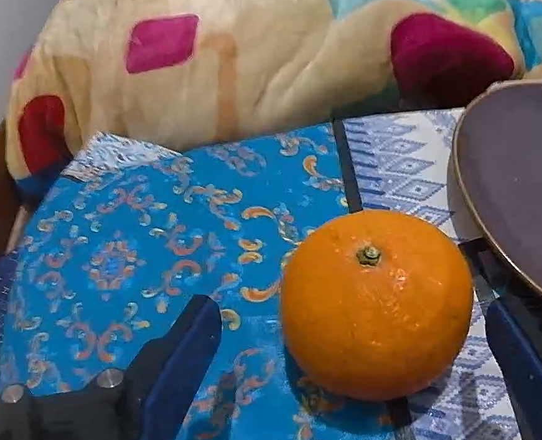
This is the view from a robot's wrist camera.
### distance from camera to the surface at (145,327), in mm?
Roughly 165 millimetres.

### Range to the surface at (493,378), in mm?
Roughly 120 millimetres.

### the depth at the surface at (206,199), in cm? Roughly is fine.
Roughly 20 centimetres.

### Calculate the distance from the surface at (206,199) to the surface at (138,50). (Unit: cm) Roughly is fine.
Roughly 31 centimetres.

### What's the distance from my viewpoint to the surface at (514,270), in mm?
Roughly 126 millimetres.

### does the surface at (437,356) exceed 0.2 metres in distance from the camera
Nope.

